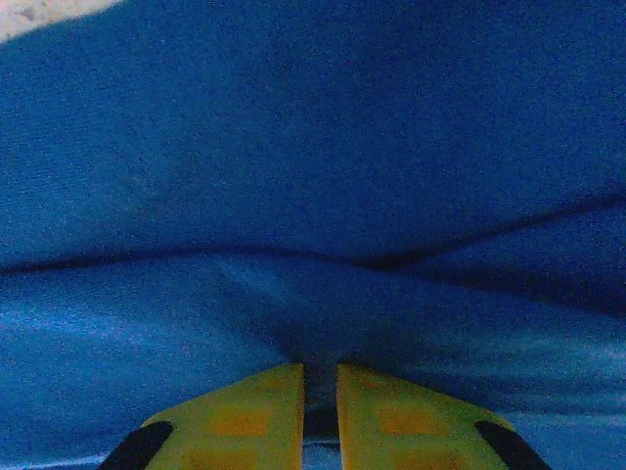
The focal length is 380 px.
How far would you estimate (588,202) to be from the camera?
0.062 meters

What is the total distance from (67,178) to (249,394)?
0.178 ft

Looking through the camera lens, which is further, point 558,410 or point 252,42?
point 558,410

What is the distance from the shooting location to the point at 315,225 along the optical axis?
73 mm

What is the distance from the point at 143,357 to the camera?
3.62 inches

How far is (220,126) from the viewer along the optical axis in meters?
0.066

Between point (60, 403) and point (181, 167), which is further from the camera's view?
point (60, 403)

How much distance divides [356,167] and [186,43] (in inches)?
1.32

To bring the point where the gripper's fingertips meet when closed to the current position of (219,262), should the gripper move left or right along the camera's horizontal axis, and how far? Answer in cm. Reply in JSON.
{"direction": "left", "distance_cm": 2.1}

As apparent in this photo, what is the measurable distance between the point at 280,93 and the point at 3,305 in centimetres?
7.7

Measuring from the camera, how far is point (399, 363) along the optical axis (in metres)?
0.081

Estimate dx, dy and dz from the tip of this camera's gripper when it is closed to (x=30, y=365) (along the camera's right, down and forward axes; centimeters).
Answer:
(-7.4, -0.2, 0.4)

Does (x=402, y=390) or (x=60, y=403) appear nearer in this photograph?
(x=402, y=390)

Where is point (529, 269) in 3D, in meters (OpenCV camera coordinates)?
(0.039, 0.006, 0.069)

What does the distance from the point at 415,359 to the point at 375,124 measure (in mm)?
48

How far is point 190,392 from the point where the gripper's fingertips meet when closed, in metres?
0.033

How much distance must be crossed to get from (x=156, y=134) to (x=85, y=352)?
6.1 centimetres

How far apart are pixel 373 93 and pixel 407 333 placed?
0.046m

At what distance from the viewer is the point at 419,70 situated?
0.189 ft

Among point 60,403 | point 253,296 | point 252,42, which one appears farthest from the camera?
point 60,403

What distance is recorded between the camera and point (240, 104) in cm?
6.3

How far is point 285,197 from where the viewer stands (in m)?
0.072

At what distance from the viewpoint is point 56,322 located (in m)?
0.085

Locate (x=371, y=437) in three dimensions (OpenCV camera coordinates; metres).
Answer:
(0.009, 0.030, 0.059)

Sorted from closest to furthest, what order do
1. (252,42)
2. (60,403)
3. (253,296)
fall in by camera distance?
(252,42) → (253,296) → (60,403)

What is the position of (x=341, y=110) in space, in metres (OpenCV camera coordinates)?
(0.004, -0.021, 0.062)
